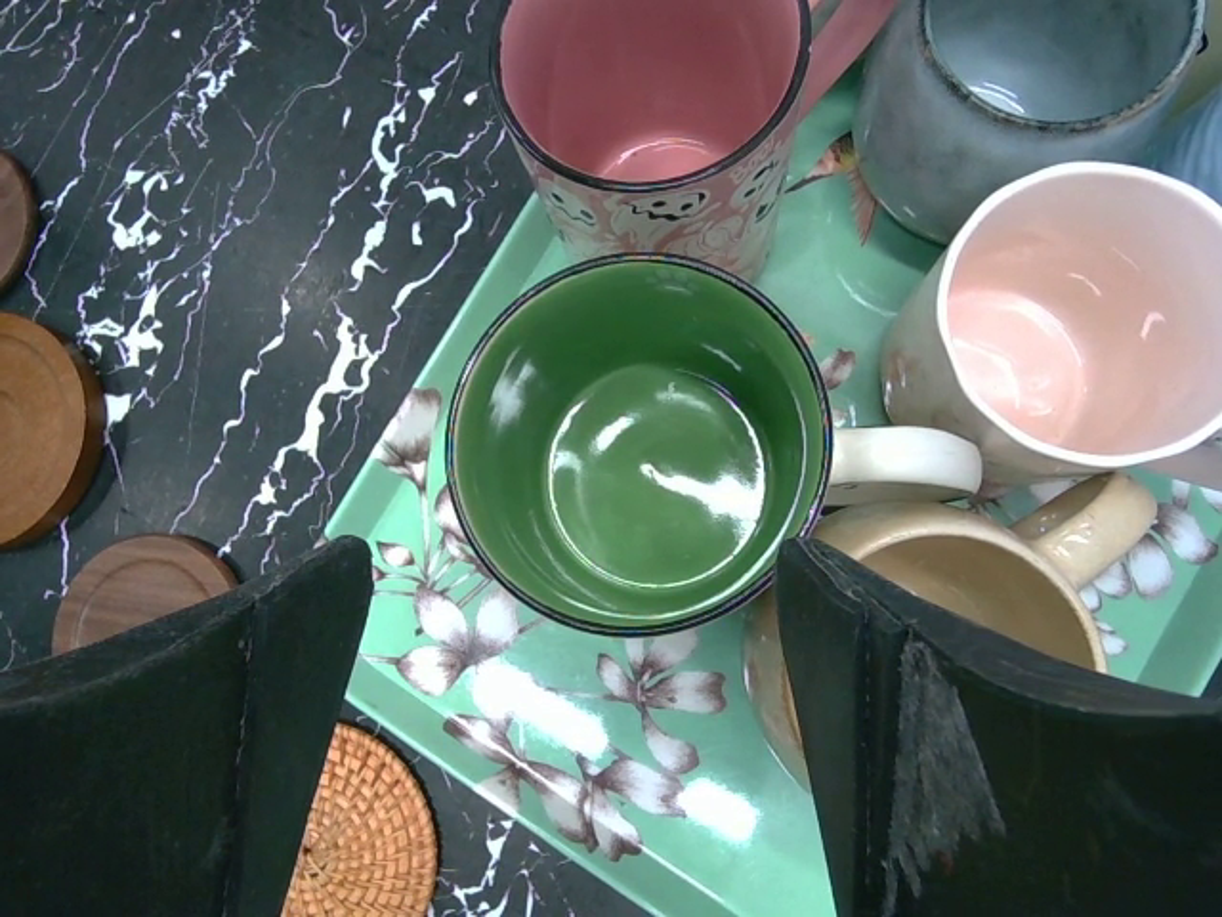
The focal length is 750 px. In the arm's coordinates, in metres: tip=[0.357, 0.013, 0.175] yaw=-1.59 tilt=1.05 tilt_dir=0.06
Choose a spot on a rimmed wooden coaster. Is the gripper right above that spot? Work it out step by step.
Rimmed wooden coaster: pixel (52, 402)
Spot straight below the gripper: (633, 569)
Gap right in the image ≈ -0.262 m
Gap up in the image ≈ 0.076 m
Image right, in the arm's axes = (cos(yaw), sin(yaw)) = (cos(-1.59), sin(-1.59)) = (-0.019, -1.000)
Image up, in the arm's axes = (-sin(yaw), cos(yaw)) = (1.000, -0.019)
Move = gap right × image right + gap up × image up = -0.262 × (-0.019, -1.000) + 0.076 × (1.000, -0.019) = (0.081, 0.261) m
Target = tip + move = (0.357, 0.013) + (0.081, 0.261) = (0.438, 0.274) m
Length of the move = √(0.081² + 0.261²) = 0.273 m
Lined up (within 0.02 m)? 0.273 ≥ 0.02, so no
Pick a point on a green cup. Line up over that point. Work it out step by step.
Green cup: pixel (638, 440)
Spot straight below the gripper: (633, 569)
Gap right in the image ≈ 0.003 m
Gap up in the image ≈ 0.050 m
Image right, in the arm's axes = (cos(yaw), sin(yaw)) = (cos(-1.59), sin(-1.59)) = (-0.019, -1.000)
Image up, in the arm's axes = (-sin(yaw), cos(yaw)) = (1.000, -0.019)
Move = gap right × image right + gap up × image up = 0.003 × (-0.019, -1.000) + 0.050 × (1.000, -0.019) = (0.050, -0.004) m
Target = tip + move = (0.357, 0.013) + (0.050, -0.004) = (0.407, 0.009) m
Length of the move = √(0.050² + (-0.004)²) = 0.050 m
Lined up before moving (within 0.02 m)? 0.050 ≥ 0.02, so no
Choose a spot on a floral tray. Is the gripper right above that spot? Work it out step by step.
Floral tray: pixel (621, 746)
Spot straight below the gripper: (633, 569)
Gap right in the image ≈ -0.006 m
Gap up in the image ≈ -0.068 m
Image right, in the arm's axes = (cos(yaw), sin(yaw)) = (cos(-1.59), sin(-1.59)) = (-0.019, -1.000)
Image up, in the arm's axes = (-sin(yaw), cos(yaw)) = (1.000, -0.019)
Move = gap right × image right + gap up × image up = -0.006 × (-0.019, -1.000) + (-0.068) × (1.000, -0.019) = (-0.068, 0.007) m
Target = tip + move = (0.357, 0.013) + (-0.068, 0.007) = (0.289, 0.020) m
Length of the move = √((-0.068)² + 0.007²) = 0.068 m
Lined up (within 0.02 m)? 0.068 ≥ 0.02, so no
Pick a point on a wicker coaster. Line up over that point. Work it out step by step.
Wicker coaster: pixel (367, 860)
Spot straight below the gripper: (633, 569)
Gap right in the image ≈ -0.109 m
Gap up in the image ≈ -0.115 m
Image right, in the arm's axes = (cos(yaw), sin(yaw)) = (cos(-1.59), sin(-1.59)) = (-0.019, -1.000)
Image up, in the arm's axes = (-sin(yaw), cos(yaw)) = (1.000, -0.019)
Move = gap right × image right + gap up × image up = -0.109 × (-0.019, -1.000) + (-0.115) × (1.000, -0.019) = (-0.113, 0.111) m
Target = tip + move = (0.357, 0.013) + (-0.113, 0.111) = (0.244, 0.124) m
Length of the move = √((-0.113)² + 0.111²) = 0.158 m
Lined up before moving (within 0.02 m)? 0.158 ≥ 0.02, so no
